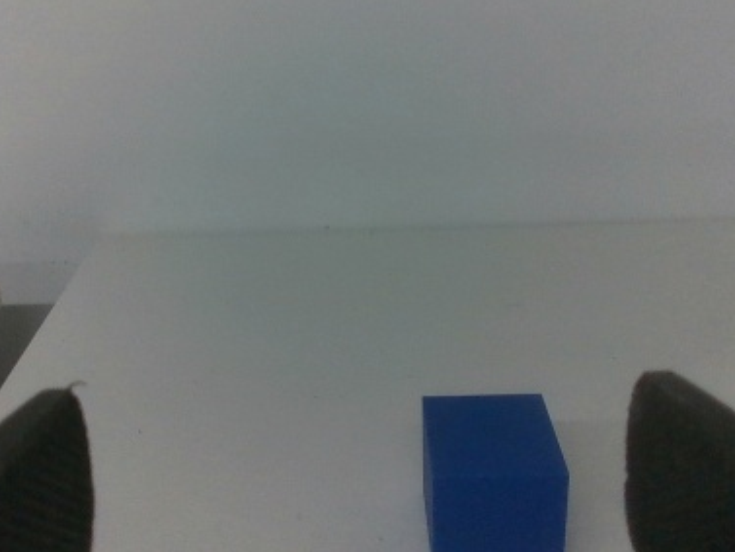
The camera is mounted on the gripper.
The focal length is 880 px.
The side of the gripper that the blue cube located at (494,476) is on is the right.
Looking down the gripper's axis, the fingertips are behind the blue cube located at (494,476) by 6 in.
